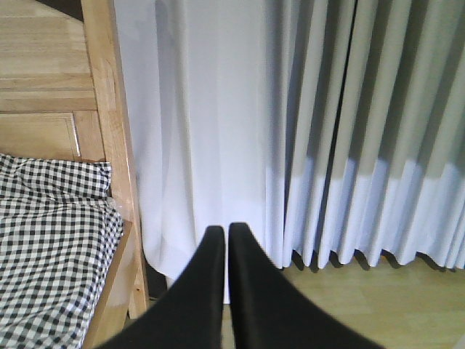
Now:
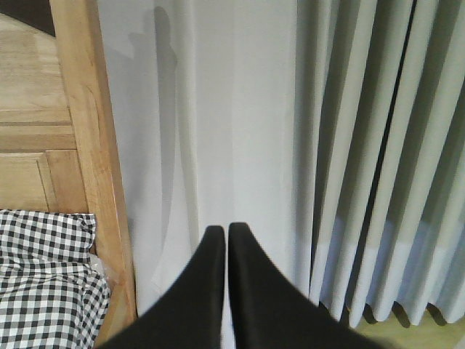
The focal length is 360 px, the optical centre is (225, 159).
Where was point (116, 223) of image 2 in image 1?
[127, 170]
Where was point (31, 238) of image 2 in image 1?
[62, 179]
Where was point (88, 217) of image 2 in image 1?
[105, 165]
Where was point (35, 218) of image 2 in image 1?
[64, 165]
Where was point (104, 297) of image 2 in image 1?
[119, 226]
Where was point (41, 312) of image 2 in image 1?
[77, 224]
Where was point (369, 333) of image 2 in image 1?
[336, 274]
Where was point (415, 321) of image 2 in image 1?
[373, 263]
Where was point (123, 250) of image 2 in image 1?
[133, 193]
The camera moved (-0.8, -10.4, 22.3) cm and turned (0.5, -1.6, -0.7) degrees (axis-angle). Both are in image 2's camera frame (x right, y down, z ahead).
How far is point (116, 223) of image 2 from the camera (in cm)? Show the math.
Match in image 1: (127, 170)
Lens distortion: small
Without the rotation = (127, 170) rotated by (-0.5, 1.6, 0.7) degrees = (138, 172)
Shift in y = 172 - 223 = -51 px
Pixels from centre = 172 - 159 = 13 px
Depth = (focal length * move down - pixels from centre * move ahead) / shift = (360 * (-10.4) - 13 * 22.3) / (-51) = (-3744 - 289.9) / (-51) = -4033.9 / (-51) = 79.1 cm
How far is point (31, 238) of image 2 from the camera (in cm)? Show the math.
Match in image 1: (62, 179)
Lens distortion: small
Without the rotation = (62, 179) rotated by (-0.5, 1.6, 0.7) degrees = (74, 180)
Shift in y = 180 - 238 = -58 px
Pixels from centre = 180 - 159 = 21 px
Depth = (focal length * move down - pixels from centre * move ahead) / shift = (360 * (-10.4) - 21 * 22.3) / (-58) = (-3744 - 468.3) / (-58) = -4212.3 / (-58) = 72.6 cm
